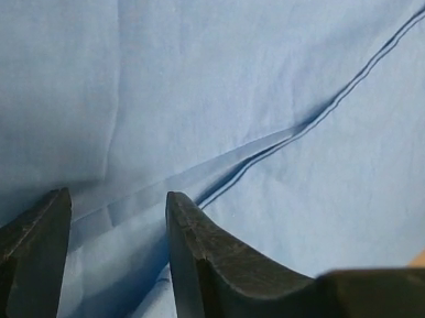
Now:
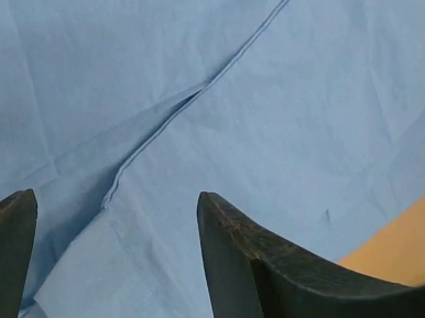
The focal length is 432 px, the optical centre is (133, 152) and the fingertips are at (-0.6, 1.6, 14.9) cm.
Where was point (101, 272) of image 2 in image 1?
out of view
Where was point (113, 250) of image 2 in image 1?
out of view
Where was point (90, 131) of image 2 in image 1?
[161, 171]
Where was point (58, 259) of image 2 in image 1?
out of view
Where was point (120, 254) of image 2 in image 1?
out of view
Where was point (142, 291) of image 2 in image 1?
out of view
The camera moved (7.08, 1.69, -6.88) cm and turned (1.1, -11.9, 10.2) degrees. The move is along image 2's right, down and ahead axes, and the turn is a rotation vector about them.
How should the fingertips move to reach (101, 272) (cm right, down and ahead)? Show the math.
In image 1: out of view, so can't triangulate
Estimated depth ≈ 23.2 cm
Right of the camera = (x - centre x) · depth / focal length = (101 - 133) · 23.2 / 432 = -1.7 cm
Down from the camera = (y - centre y) · depth / focal length = (272 - 152) · 23.2 / 432 = 6.4 cm
From the fingertips = (right, down, depth) - fingertips = (-1.7, 6.4, 23.2) - (-0.6, 1.6, 14.9) = (-1.1, 4.8, 8.3) cm
Would closing now pinch that exact spot? no
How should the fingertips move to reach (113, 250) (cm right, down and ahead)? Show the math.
In image 1: out of view, so can't triangulate
Estimated depth ≈ 23.9 cm
Right of the camera = (x - centre x) · depth / focal length = (113 - 133) · 23.9 / 432 = -1.1 cm
Down from the camera = (y - centre y) · depth / focal length = (250 - 152) · 23.9 / 432 = 5.4 cm
From the fingertips = (right, down, depth) - fingertips = (-1.1, 5.4, 23.9) - (-0.6, 1.6, 14.9) = (-0.5, 3.8, 9.0) cm
Would closing now pinch that exact spot? no
